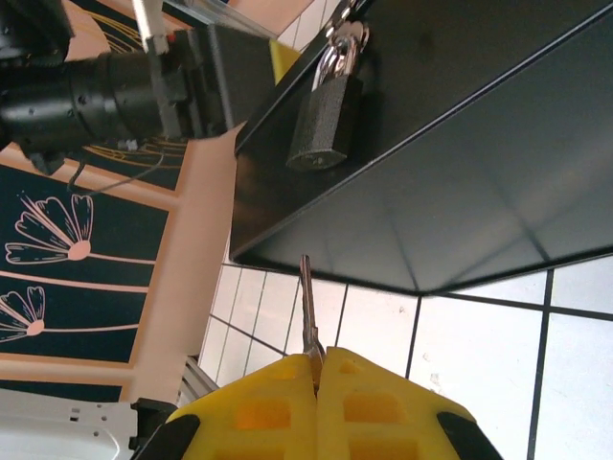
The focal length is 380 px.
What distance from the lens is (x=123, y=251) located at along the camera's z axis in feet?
2.370

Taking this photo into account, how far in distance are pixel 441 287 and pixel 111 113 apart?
0.849 feet

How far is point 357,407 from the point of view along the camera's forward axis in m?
0.069

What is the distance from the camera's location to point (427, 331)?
29.9cm

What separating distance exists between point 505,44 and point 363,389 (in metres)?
0.089

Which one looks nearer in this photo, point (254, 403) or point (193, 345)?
point (254, 403)

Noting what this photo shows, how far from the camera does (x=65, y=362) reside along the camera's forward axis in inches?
26.63

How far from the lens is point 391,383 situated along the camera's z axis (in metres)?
0.073

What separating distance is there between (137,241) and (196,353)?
0.262 meters

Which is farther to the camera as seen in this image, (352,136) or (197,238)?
(197,238)

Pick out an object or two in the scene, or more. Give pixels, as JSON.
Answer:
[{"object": "thin silver key", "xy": [306, 302]}]

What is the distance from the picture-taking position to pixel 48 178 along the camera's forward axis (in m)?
0.665

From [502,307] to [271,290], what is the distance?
1.127 feet

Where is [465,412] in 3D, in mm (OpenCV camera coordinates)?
(27, 30, 63)

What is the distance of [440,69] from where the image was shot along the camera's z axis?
4.37 inches

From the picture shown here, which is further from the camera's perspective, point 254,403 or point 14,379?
point 14,379

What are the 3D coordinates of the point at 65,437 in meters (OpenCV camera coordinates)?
(-0.238, 0.201, 0.370)

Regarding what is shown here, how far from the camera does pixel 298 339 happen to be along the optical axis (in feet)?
1.485
